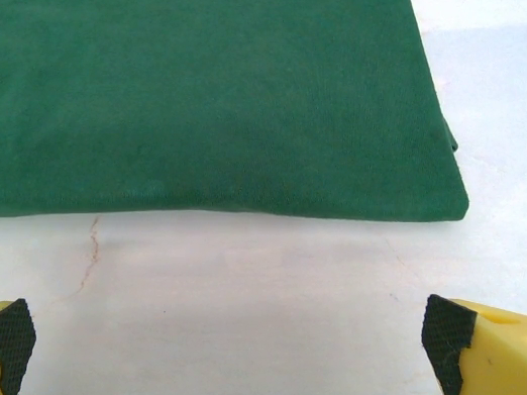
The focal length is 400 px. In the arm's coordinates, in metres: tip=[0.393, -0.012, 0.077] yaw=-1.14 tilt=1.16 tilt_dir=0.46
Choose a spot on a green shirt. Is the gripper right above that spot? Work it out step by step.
Green shirt: pixel (168, 83)
Spot straight below the gripper: (237, 385)
Error right in the picture ≈ -0.033 m
Error up in the picture ≈ 0.147 m
Picture right, in the arm's axes = (cos(yaw), sin(yaw)) = (cos(-1.14), sin(-1.14)) = (0.418, -0.909)
Picture up, in the arm's axes = (-sin(yaw), cos(yaw)) = (0.909, 0.418)
Move = error right * picture right + error up * picture up = -0.033 * (0.418, -0.909) + 0.147 * (0.909, 0.418) = (0.120, 0.091) m
Target = tip + move = (0.393, -0.012) + (0.120, 0.091) = (0.513, 0.079) m
Length of the move = sqrt(0.120^2 + 0.091^2) = 0.151 m
Lined up (within 0.02 m)? 0.151 >= 0.02, so no
